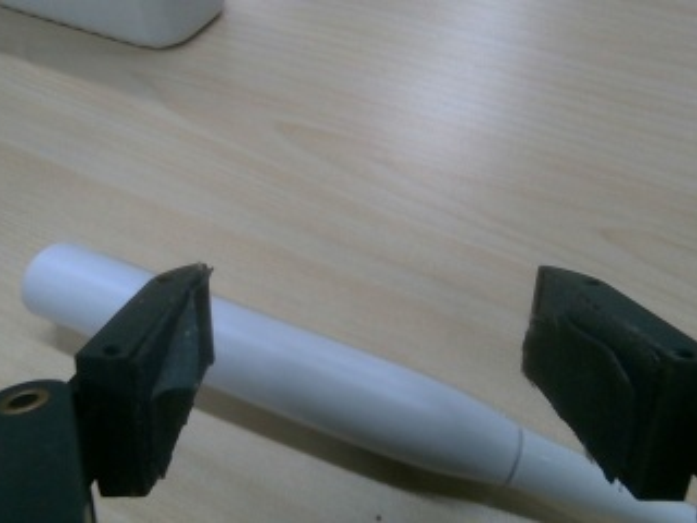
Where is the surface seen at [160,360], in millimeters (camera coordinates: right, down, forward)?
(-28, 15, 69)

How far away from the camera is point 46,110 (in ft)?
0.72

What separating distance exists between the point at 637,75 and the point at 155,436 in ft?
0.97

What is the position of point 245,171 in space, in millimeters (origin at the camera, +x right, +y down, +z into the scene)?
(-45, -39, 205)

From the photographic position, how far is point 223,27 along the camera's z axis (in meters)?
0.27

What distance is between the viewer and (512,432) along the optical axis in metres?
0.13

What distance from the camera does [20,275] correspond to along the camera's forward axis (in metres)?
0.17

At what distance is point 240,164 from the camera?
0.678ft

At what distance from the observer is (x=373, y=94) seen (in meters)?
0.24

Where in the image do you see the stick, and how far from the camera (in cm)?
(323, 378), 13.2 cm

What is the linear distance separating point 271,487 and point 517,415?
0.256 ft

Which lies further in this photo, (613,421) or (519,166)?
(519,166)

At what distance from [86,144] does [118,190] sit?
0.04 m

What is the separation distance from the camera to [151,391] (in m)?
0.07

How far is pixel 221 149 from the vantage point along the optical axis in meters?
0.21

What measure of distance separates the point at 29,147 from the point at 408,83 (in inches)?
7.27

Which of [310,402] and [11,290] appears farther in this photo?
[11,290]

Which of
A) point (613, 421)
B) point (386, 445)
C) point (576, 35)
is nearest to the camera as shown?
point (613, 421)
